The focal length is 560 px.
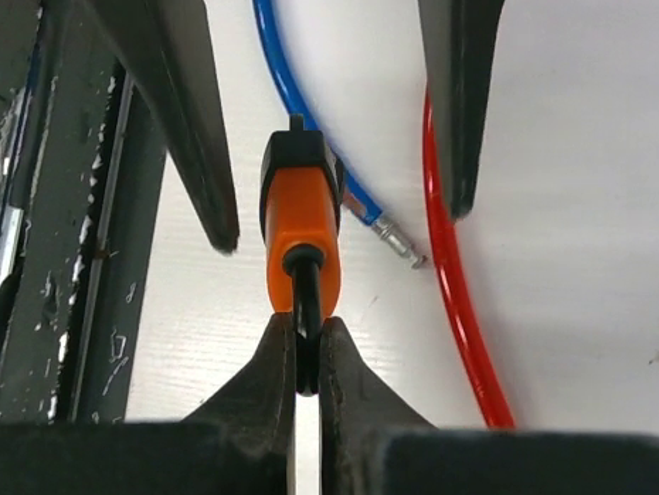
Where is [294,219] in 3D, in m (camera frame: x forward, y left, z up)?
(0.141, 0.009, 0.007)

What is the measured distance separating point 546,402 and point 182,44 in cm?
22.8

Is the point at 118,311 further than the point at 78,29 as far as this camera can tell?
No

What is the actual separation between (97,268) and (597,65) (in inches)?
11.86

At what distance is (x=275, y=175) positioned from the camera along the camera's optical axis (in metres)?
0.154

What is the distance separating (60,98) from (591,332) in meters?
0.336

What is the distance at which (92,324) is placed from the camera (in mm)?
333

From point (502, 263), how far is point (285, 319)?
17.0 cm

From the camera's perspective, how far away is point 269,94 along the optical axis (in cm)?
32.0

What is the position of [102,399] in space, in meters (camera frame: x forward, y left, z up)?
(0.325, 0.136, -0.091)

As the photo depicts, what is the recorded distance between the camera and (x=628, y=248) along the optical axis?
0.266 m

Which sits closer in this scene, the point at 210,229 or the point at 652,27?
the point at 210,229

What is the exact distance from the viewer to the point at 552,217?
10.86 inches

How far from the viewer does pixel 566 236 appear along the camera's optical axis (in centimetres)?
27.3

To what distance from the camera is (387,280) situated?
28.7 centimetres

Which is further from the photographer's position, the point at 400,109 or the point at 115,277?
the point at 115,277

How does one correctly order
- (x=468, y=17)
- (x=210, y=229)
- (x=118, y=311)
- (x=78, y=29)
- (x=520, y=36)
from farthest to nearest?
(x=78, y=29) > (x=118, y=311) > (x=520, y=36) > (x=210, y=229) > (x=468, y=17)

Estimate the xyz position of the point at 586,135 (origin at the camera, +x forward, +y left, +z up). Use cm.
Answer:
(28.0, -12.8, 5.6)

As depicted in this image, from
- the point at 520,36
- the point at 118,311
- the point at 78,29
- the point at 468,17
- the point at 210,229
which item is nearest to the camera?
the point at 468,17

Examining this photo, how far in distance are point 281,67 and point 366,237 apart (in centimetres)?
10.8

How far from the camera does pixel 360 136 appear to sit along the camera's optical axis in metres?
0.304

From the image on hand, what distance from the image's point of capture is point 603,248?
0.881 feet

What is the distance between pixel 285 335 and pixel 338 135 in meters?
0.200
